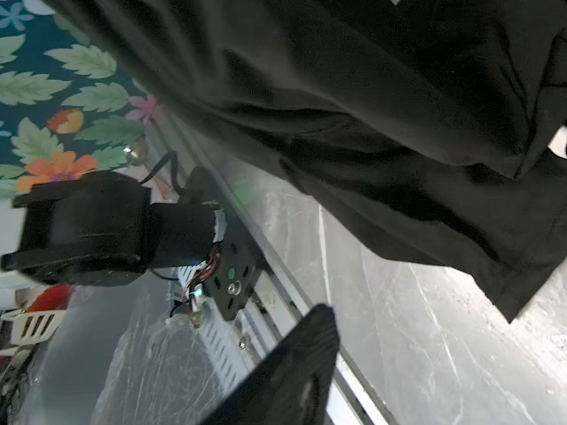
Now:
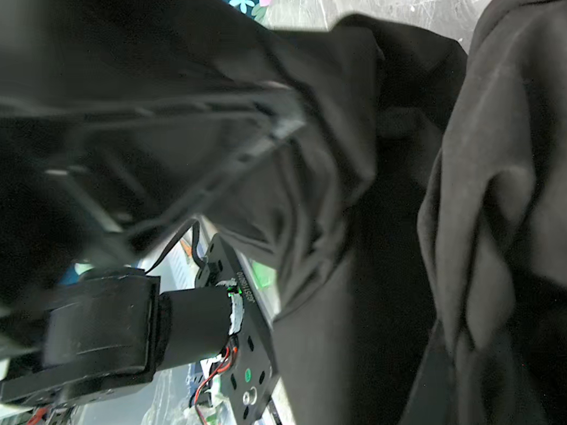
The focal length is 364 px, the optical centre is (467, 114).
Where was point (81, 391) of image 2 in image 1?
[85, 268]
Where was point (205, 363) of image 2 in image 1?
[188, 272]
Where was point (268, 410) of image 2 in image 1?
[250, 300]
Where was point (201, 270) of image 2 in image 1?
[182, 196]
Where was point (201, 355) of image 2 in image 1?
[187, 260]
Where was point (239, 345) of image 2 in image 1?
[223, 251]
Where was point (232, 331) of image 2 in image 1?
[216, 239]
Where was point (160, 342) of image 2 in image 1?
[151, 244]
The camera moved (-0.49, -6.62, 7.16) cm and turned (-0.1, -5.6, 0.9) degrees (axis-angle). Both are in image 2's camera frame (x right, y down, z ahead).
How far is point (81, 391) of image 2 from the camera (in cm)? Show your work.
Same point in image 1: (85, 268)
Lens distortion: small, but non-square pixels can throw off triangulation
Depth by eye ~ 26.1 cm
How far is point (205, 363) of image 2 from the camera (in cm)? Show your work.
Same point in image 1: (188, 272)
Lens distortion: small, but non-square pixels can throw off triangulation
Depth by eye ~ 37.4 cm
